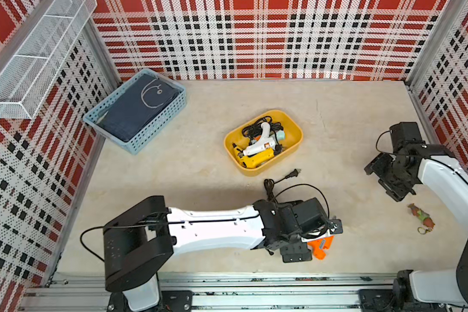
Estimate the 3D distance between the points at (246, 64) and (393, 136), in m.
0.669
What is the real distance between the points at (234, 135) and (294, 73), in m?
0.419
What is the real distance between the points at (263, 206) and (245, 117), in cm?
56.3
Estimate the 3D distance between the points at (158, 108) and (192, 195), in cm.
31.6
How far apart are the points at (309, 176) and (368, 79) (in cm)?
53.8
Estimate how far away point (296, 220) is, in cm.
61.1
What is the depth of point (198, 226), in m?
0.473
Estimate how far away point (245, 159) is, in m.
0.976
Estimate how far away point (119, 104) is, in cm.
110.0
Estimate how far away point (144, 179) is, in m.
0.996
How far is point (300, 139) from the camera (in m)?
0.987
